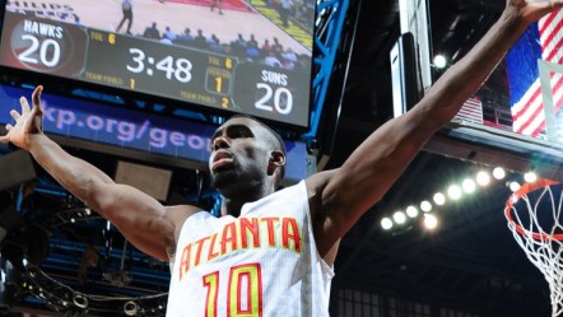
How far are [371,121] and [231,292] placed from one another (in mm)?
10779

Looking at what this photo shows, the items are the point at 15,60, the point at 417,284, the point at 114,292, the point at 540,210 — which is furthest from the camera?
the point at 417,284

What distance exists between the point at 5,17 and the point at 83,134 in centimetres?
112

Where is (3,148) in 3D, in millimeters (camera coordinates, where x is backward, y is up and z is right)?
(-7785, 87, -2405)

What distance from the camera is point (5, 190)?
7.58 m

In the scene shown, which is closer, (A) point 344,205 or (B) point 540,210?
(A) point 344,205

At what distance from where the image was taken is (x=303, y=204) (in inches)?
104

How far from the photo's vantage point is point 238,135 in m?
2.89

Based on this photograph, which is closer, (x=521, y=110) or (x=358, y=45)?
(x=521, y=110)

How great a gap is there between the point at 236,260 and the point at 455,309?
15456 mm

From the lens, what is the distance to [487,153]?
5.84m

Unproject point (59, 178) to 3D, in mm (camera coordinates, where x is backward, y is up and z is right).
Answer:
(-3174, -72, -781)

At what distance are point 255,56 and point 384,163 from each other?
5367 millimetres

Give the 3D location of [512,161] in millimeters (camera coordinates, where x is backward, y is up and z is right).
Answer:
(-5949, -16, 1499)

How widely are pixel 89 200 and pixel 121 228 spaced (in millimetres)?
169

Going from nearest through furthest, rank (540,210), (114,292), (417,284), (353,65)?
(114,292) < (353,65) < (540,210) < (417,284)

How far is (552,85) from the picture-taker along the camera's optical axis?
6440 mm

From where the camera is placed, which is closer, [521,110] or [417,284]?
[521,110]

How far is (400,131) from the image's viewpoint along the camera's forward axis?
2.59 m

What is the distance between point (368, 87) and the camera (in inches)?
484

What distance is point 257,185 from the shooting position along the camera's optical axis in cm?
285

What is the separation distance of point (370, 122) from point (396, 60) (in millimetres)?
7156

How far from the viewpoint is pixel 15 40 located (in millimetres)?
7122
